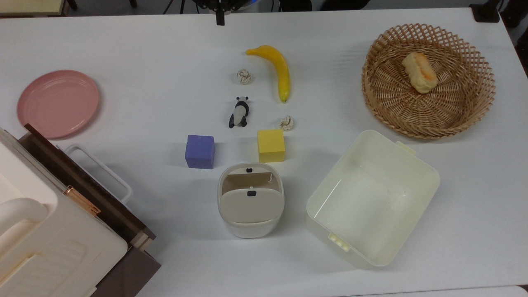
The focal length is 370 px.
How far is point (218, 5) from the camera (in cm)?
64.8
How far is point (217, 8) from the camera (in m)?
0.640
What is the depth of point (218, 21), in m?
0.670
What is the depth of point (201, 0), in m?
0.623
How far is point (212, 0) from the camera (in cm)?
61.6
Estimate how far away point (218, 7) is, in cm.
65.6
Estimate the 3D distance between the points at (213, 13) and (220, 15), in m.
0.014
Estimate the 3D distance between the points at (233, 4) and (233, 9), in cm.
0.9
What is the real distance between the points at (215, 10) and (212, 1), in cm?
2.4
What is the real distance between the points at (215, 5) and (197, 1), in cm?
3.0
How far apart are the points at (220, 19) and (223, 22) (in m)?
0.011
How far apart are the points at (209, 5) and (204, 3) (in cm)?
1.3
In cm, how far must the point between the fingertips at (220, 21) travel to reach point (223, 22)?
1.3
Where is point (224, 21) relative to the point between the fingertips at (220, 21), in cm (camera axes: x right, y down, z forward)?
0.8, 0.3, -1.0
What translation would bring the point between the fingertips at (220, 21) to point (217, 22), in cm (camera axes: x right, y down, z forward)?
-0.4, 0.6, -1.4
